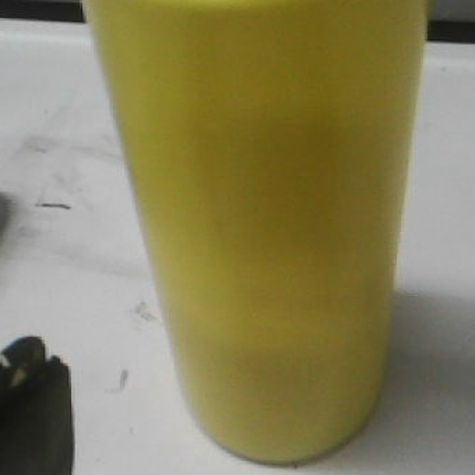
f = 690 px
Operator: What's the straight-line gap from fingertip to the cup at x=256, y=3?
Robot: about 62mm
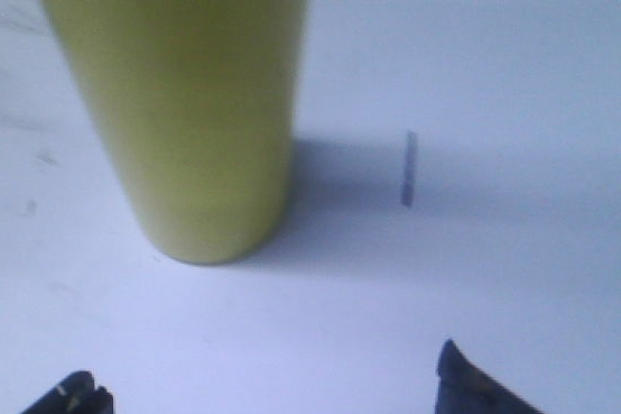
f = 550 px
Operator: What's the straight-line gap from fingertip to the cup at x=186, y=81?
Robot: about 75mm
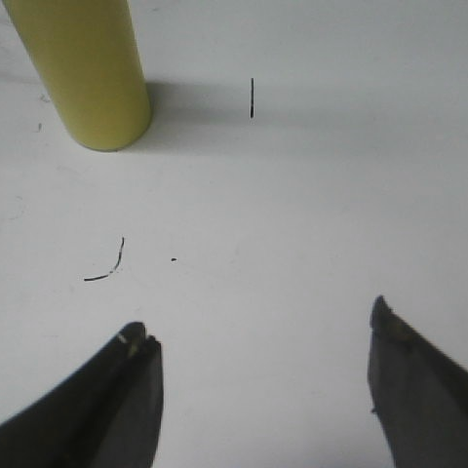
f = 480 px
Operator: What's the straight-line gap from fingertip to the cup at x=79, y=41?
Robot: about 208mm
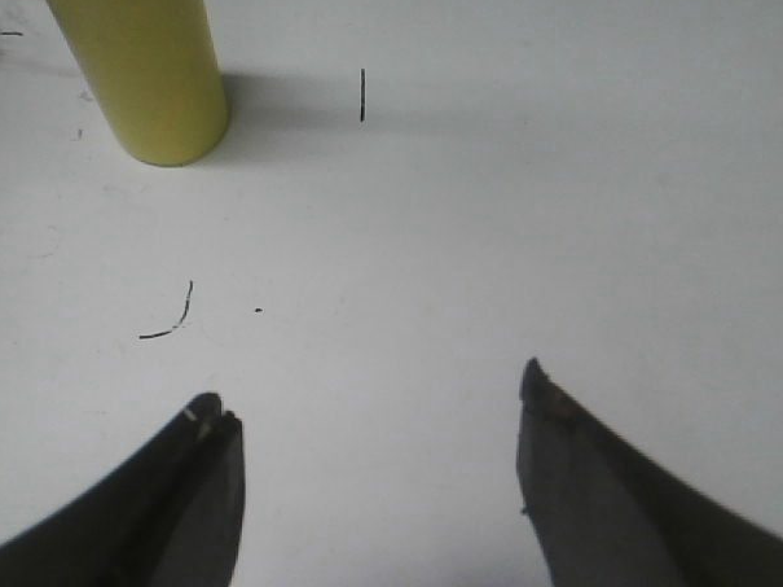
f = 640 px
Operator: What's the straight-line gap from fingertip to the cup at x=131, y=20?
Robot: about 207mm
